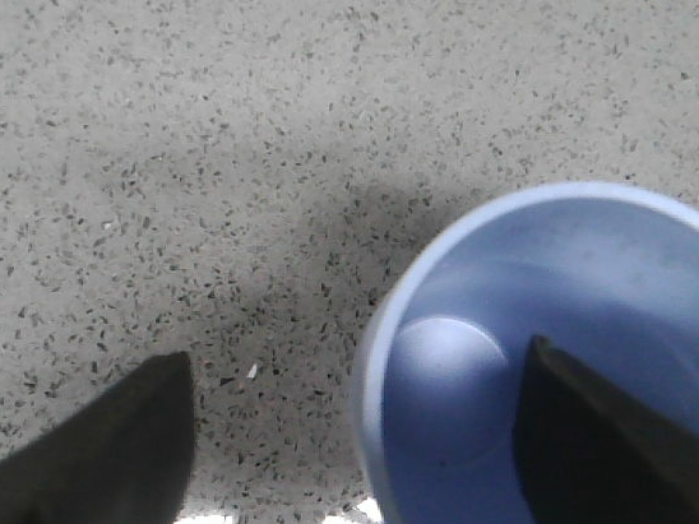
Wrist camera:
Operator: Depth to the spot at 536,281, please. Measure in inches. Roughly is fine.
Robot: Looks like 6 in.
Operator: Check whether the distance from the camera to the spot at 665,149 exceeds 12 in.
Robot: no
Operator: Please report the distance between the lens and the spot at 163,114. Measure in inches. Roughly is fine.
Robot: It's 8 in away.
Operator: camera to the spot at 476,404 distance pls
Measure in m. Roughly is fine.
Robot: About 0.20 m from the camera.
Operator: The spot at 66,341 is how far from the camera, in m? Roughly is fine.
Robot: 0.19 m or so.
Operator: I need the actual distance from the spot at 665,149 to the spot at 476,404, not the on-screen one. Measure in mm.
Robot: About 116 mm apart.
